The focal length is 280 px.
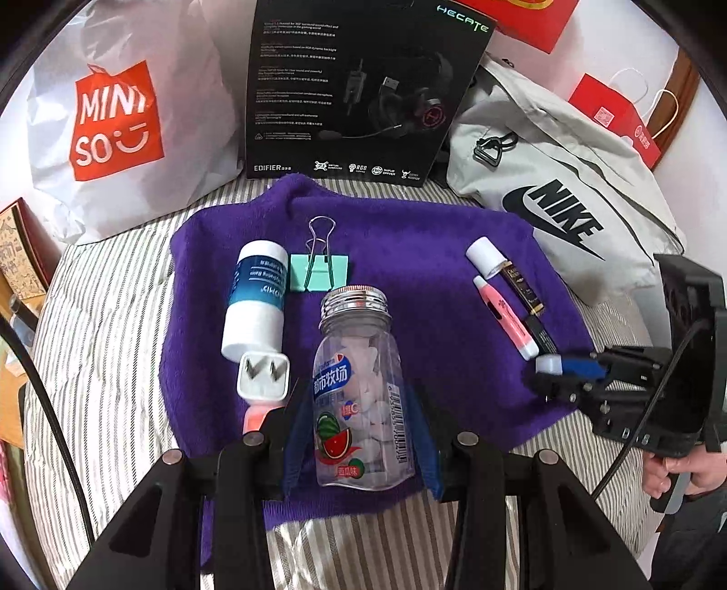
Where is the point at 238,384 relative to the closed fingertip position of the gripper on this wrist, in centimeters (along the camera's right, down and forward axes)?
(-6.3, 0.1, 0.2)

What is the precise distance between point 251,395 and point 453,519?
0.15 m

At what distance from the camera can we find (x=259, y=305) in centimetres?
15.1

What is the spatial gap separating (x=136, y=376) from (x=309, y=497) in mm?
142

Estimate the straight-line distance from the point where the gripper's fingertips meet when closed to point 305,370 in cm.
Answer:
5.4

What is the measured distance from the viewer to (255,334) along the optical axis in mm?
143

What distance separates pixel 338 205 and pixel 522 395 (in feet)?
0.72

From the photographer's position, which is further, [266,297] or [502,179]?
[502,179]

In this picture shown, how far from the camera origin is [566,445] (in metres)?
0.18

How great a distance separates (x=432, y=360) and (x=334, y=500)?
117 millimetres

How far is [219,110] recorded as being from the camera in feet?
0.55

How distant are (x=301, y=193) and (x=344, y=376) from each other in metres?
0.17

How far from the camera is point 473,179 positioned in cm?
28.6

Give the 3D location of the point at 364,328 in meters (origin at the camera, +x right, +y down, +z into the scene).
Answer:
(0.002, 0.005, 0.109)

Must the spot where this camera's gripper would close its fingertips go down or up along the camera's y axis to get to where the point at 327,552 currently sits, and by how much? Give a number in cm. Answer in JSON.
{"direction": "down", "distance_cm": 10.7}

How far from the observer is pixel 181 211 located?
0.22 meters

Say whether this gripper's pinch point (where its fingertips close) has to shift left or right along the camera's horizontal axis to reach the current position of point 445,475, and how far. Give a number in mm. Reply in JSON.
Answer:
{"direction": "right", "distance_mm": 24}

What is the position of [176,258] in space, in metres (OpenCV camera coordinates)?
(-0.130, -0.040, 0.164)

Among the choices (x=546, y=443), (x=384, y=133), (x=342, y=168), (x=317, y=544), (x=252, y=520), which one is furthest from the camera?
(x=342, y=168)

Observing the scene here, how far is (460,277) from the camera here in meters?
0.24

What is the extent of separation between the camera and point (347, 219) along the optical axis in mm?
223

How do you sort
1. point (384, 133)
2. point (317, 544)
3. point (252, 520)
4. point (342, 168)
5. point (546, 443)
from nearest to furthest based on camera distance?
point (252, 520) → point (317, 544) → point (546, 443) → point (384, 133) → point (342, 168)

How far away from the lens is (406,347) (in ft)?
0.64

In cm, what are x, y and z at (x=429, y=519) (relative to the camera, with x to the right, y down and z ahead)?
(4.6, 13.3, 14.2)

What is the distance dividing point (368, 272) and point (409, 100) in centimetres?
18.1

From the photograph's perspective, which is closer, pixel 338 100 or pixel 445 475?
pixel 445 475

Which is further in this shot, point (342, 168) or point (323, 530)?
point (342, 168)
